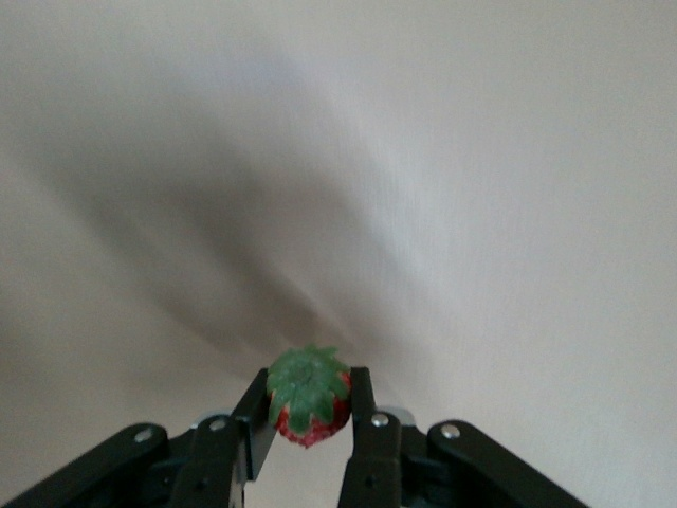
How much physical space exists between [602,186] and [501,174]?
0.143 feet

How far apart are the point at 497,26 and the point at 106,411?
0.219 metres

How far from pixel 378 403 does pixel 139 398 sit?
0.327ft

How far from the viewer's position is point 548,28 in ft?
0.517

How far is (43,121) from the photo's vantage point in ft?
0.493

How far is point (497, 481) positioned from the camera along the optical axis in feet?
0.287

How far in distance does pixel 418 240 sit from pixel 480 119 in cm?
5.4

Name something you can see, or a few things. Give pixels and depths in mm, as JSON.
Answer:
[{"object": "small red strawberry", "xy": [308, 400], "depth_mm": 119}]

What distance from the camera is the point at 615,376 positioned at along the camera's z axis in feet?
0.590

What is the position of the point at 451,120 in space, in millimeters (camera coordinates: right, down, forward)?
(43, -53, 160)

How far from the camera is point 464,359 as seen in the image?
175 millimetres

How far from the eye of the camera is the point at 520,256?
17.0 cm

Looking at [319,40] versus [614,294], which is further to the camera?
[614,294]

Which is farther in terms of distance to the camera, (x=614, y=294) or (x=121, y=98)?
(x=614, y=294)

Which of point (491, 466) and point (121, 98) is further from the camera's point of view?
point (121, 98)

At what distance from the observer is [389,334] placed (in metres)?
0.171

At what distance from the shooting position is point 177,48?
0.492 feet

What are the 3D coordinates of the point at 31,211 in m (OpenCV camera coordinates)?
(-0.118, -0.017, 0.154)
